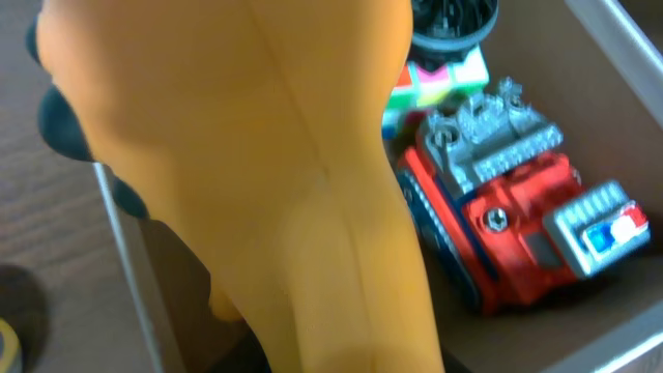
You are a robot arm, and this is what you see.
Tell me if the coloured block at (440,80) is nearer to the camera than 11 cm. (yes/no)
no
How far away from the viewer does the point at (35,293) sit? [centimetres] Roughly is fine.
19
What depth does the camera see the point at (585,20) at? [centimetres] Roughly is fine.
13
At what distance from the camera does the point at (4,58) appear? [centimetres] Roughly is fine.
22
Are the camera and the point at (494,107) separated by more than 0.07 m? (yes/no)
yes
